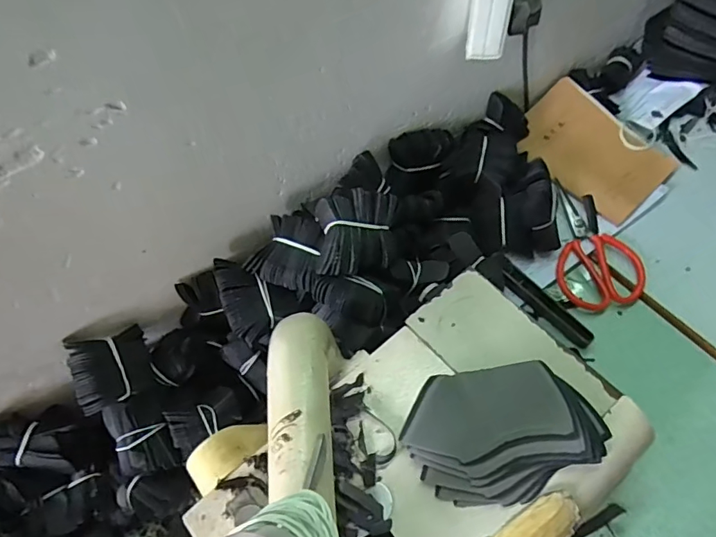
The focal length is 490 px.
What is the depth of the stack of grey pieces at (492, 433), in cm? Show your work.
Endpoints: (402, 446), (600, 416)
True span: about 16.5 cm
Span in the image = sqrt((600 - 402)^2 + (446 - 416)^2) = 200 px
Depth = focal length * true span / span in the image = 490 * 16.5 / 200 = 40.4 cm
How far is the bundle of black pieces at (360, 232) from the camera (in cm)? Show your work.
Endpoints: (354, 188), (354, 275)
True span: about 8.6 cm
Span in the image = 275 - 188 = 87 px
Depth = focal length * true span / span in the image = 490 * 8.6 / 87 = 48.4 cm
